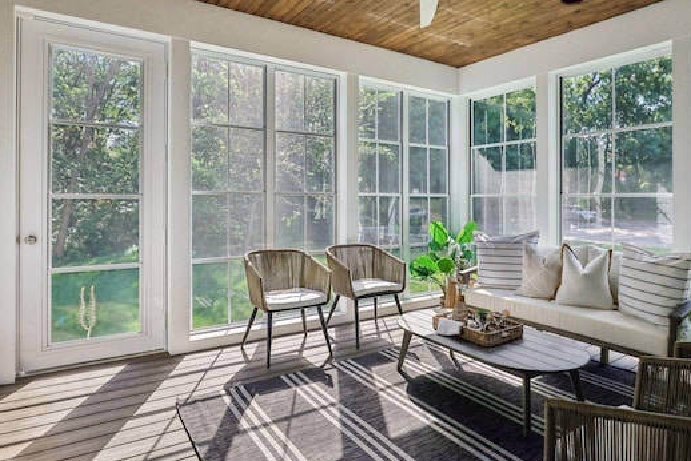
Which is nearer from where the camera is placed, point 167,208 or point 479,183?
point 167,208

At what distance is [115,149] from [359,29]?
2.58 metres

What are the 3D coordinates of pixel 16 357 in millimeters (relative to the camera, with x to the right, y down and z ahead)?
(-2415, 932, 3553)

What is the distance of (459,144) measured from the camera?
5.86 m

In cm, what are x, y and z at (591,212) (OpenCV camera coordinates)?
(252, -19, 443)

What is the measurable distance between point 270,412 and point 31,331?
2.05 metres

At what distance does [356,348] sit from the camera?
4033 millimetres

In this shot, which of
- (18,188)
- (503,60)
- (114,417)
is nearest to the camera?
(114,417)

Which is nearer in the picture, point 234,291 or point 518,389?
point 518,389

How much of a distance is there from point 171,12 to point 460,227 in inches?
159

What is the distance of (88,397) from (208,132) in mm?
2315

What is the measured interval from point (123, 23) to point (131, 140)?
3.07ft

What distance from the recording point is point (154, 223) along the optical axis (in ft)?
13.1

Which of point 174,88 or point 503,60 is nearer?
point 174,88

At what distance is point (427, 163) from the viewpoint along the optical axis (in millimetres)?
5692

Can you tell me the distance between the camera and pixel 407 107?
5447 millimetres

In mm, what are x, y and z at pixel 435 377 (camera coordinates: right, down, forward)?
(673, 1089, 3347)

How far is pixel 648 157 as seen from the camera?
393 cm

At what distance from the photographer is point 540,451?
2.37m

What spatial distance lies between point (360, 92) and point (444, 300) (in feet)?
8.45

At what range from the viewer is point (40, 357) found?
3.64 meters

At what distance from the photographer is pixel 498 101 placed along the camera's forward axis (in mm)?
5427

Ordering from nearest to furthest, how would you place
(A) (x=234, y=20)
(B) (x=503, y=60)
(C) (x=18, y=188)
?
1. (C) (x=18, y=188)
2. (A) (x=234, y=20)
3. (B) (x=503, y=60)
